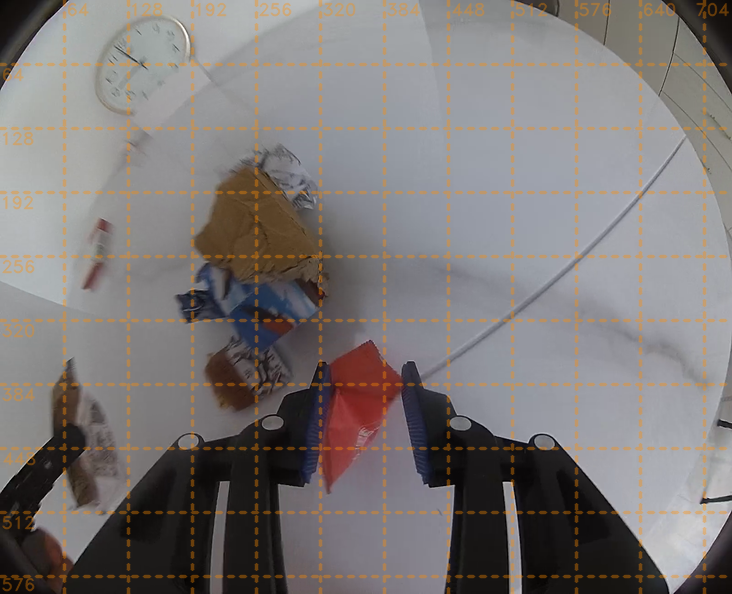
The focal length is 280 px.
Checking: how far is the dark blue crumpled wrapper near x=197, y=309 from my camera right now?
17.7 centimeters
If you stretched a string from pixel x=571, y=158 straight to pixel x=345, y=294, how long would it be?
20.5 centimeters
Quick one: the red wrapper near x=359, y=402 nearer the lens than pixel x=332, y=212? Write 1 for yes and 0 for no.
1
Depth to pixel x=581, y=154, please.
15.3 centimeters
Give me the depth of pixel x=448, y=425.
8.0 centimeters
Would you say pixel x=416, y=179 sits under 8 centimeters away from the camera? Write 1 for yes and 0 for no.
0
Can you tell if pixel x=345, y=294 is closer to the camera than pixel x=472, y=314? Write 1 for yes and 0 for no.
0
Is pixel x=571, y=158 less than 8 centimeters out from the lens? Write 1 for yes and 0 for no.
0
